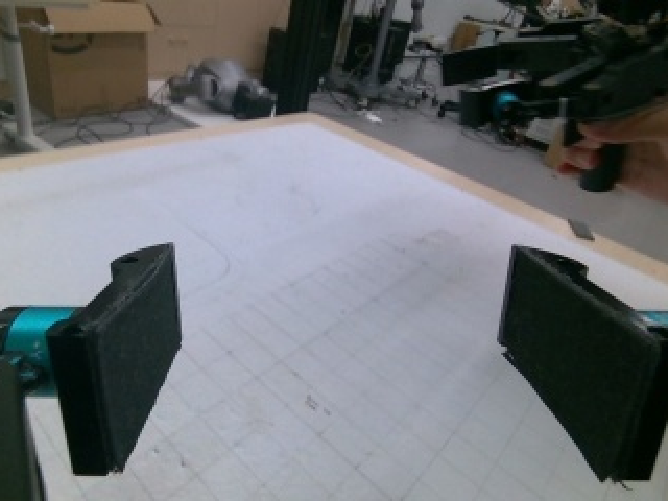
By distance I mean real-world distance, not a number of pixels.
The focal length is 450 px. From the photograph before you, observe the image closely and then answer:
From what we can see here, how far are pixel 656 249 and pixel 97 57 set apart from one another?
291.6 centimetres

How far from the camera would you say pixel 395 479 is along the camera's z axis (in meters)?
0.219

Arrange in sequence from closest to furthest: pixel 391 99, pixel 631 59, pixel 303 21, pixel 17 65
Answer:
pixel 631 59 < pixel 303 21 < pixel 17 65 < pixel 391 99

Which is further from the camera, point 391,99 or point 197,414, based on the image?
point 391,99

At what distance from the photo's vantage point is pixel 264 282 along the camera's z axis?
32.3 cm

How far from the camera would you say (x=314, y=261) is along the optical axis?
0.360 metres

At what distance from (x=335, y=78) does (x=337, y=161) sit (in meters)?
3.673

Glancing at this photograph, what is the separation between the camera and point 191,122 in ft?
7.904

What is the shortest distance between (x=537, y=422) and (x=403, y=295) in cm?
12.0

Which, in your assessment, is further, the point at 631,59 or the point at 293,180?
the point at 293,180

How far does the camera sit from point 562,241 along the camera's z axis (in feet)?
1.649

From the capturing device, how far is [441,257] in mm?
411

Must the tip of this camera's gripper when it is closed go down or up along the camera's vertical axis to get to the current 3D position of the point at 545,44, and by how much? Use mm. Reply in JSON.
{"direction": "up", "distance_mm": 140}

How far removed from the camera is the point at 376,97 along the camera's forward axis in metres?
3.824

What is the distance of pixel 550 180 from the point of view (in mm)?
2962

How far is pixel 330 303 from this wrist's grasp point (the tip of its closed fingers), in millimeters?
210

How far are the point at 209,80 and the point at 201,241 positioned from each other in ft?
7.982

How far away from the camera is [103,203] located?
365mm

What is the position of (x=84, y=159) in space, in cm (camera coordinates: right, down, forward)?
(-24.6, -9.0, 42.4)

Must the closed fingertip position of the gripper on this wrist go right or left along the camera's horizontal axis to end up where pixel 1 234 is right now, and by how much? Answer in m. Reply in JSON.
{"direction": "left", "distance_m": 0.239}

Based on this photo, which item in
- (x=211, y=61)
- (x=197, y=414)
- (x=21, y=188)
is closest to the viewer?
(x=197, y=414)

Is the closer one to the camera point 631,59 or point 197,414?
point 197,414

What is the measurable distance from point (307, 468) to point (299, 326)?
98 millimetres

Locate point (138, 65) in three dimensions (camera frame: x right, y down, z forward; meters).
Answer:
(-1.042, -0.987, 2.316)

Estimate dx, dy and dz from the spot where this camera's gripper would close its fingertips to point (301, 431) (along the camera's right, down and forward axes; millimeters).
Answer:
(-18, 85, 116)

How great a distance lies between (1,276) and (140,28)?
7.674 ft

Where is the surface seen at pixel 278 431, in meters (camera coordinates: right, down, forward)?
(-0.028, 0.091, 0.225)
